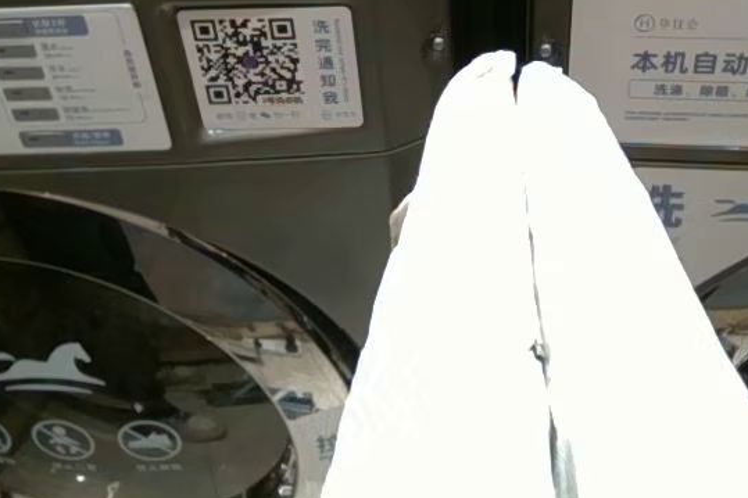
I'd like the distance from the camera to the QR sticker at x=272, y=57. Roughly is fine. ~551 mm
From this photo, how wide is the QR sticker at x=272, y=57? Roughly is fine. ~99 mm
